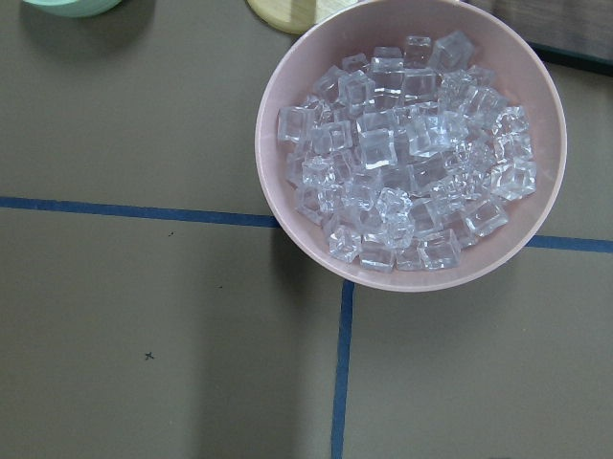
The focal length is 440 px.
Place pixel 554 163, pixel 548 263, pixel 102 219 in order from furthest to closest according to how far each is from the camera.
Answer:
pixel 102 219 > pixel 548 263 > pixel 554 163

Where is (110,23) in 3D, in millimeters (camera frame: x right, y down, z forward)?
(-188, -196, 423)

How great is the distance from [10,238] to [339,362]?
31.9 centimetres

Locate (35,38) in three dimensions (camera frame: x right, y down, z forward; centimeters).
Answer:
(-26.3, -18.4, 42.6)

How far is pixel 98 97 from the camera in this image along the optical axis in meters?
0.415

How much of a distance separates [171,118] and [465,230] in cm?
27.6

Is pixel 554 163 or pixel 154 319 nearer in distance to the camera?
pixel 554 163

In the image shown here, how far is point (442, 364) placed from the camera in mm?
369

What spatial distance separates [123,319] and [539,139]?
36.4 cm

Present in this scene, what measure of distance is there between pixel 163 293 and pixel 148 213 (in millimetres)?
73

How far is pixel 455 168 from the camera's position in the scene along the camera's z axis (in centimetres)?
32.4

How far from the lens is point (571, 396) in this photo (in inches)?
14.17

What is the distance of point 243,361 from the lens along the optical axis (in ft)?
1.246

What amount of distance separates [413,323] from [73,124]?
0.358m

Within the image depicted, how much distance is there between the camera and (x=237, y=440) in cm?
37.3

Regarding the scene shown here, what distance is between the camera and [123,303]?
0.392 metres

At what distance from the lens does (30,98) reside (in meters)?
0.419

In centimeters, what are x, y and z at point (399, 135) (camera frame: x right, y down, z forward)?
(6.8, -6.8, 32.5)

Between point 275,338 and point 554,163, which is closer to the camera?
point 554,163

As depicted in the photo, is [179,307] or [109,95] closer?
[179,307]

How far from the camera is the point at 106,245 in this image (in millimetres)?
399

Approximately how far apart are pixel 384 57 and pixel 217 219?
19.3 cm

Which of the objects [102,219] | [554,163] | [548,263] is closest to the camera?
[554,163]
